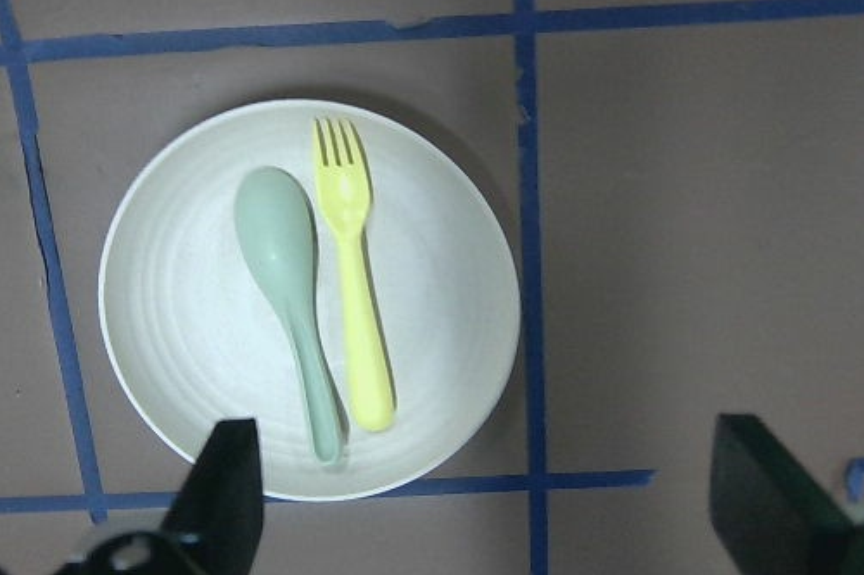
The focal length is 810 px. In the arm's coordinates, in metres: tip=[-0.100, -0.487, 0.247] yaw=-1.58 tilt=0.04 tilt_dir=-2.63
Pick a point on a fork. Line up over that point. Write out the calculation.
Fork: pixel (341, 175)
Spot straight below the gripper: (451, 202)
Error right in the picture ≈ -0.053 m
Error up in the picture ≈ 0.015 m
Picture right, in the arm's axes = (cos(yaw), sin(yaw)) = (cos(-1.58), sin(-1.58)) = (-0.009, -1.000)
Picture up, in the arm's axes = (-sin(yaw), cos(yaw)) = (1.000, -0.009)
Move = error right × picture right + error up × picture up = -0.053 × (-0.009, -1.000) + 0.015 × (1.000, -0.009) = (0.015, 0.053) m
Target = tip + move = (-0.100, -0.487) + (0.015, 0.053) = (-0.085, -0.434) m
Length of the move = √(0.015² + 0.053²) = 0.055 m
Lined up before the move (within 0.02 m)? 0.055 ≥ 0.02, so no
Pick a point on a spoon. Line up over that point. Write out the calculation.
Spoon: pixel (272, 214)
Spot straight below the gripper: (451, 202)
Error right in the picture ≈ -0.087 m
Error up in the picture ≈ -0.003 m
Picture right, in the arm's axes = (cos(yaw), sin(yaw)) = (cos(-1.58), sin(-1.58)) = (-0.009, -1.000)
Picture up, in the arm's axes = (-sin(yaw), cos(yaw)) = (1.000, -0.009)
Move = error right × picture right + error up × picture up = -0.087 × (-0.009, -1.000) + (-0.003) × (1.000, -0.009) = (-0.002, 0.087) m
Target = tip + move = (-0.100, -0.487) + (-0.002, 0.087) = (-0.102, -0.400) m
Length of the move = √((-0.002)² + 0.087²) = 0.087 m
Lined up before the move (within 0.02 m)? 0.087 ≥ 0.02, so no
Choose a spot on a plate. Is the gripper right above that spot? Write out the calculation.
Plate: pixel (196, 341)
Spot straight below the gripper: (451, 202)
Error right in the picture ≈ -0.132 m
Error up in the picture ≈ -0.071 m
Picture right, in the arm's axes = (cos(yaw), sin(yaw)) = (cos(-1.58), sin(-1.58)) = (-0.009, -1.000)
Picture up, in the arm's axes = (-sin(yaw), cos(yaw)) = (1.000, -0.009)
Move = error right × picture right + error up × picture up = -0.132 × (-0.009, -1.000) + (-0.071) × (1.000, -0.009) = (-0.070, 0.133) m
Target = tip + move = (-0.100, -0.487) + (-0.070, 0.133) = (-0.170, -0.354) m
Length of the move = √((-0.070)² + 0.133²) = 0.150 m
Lined up (within 0.02 m)? 0.150 ≥ 0.02, so no
